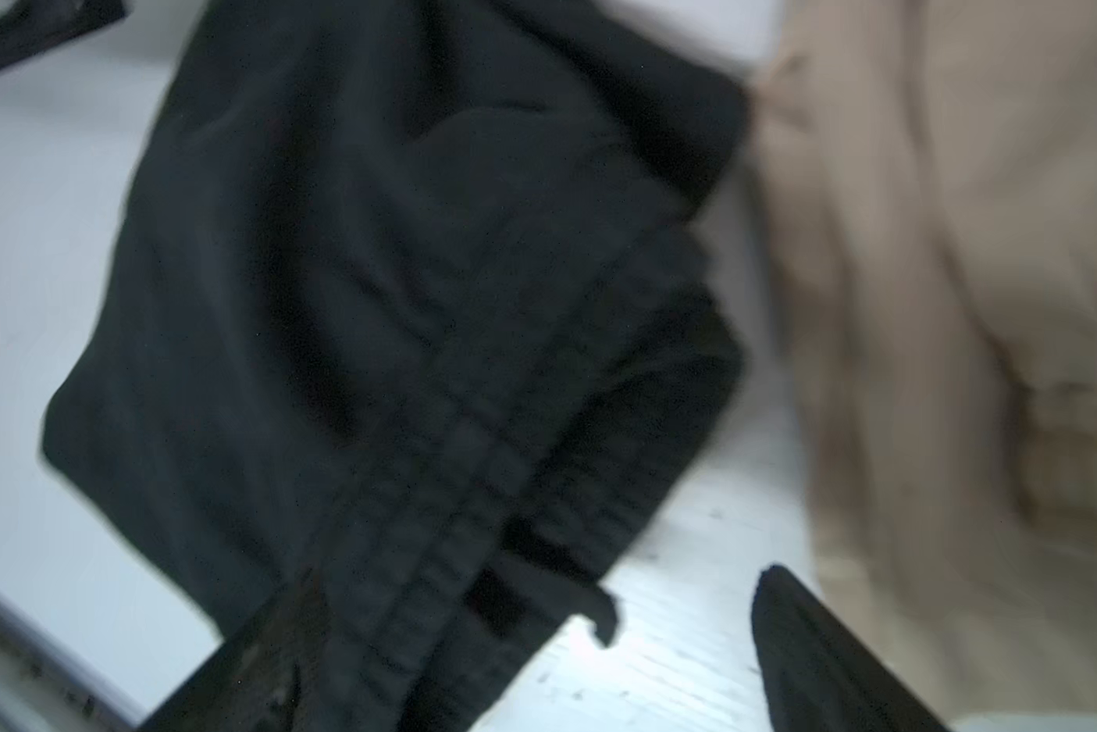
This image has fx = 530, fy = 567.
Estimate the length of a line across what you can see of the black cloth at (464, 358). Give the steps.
Real size: about 23.9 cm
Opposite edges: (130, 190), (683, 468)
Apparent size = sqrt((683 - 130)^2 + (468 - 190)^2) = 619 px
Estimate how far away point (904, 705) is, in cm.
6.4
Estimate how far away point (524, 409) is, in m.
0.149
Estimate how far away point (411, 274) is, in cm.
16.2
